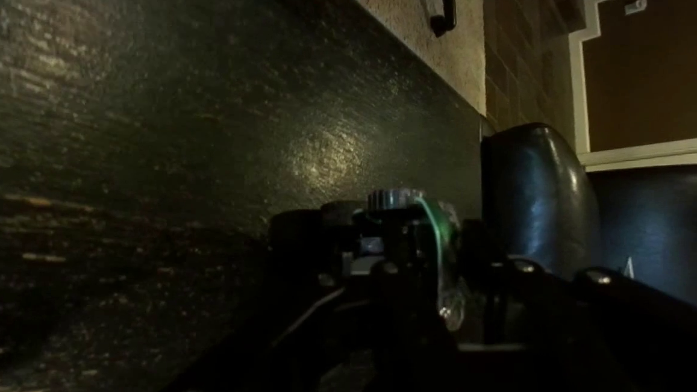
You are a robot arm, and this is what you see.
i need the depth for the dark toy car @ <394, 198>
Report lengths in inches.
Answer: From the lens, the dark toy car @ <394, 198> is about 6.5 inches away.
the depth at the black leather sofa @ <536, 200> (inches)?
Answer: From the lens, the black leather sofa @ <536, 200> is about 26.4 inches away.
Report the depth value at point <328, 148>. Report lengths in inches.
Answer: From the lens, point <328, 148> is about 9.0 inches away.
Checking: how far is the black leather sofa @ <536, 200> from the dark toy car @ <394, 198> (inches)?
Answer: The direct distance between the black leather sofa @ <536, 200> and the dark toy car @ <394, 198> works out to 22.6 inches.
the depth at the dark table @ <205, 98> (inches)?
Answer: Judging by eye, the dark table @ <205, 98> is 6.8 inches from the camera.
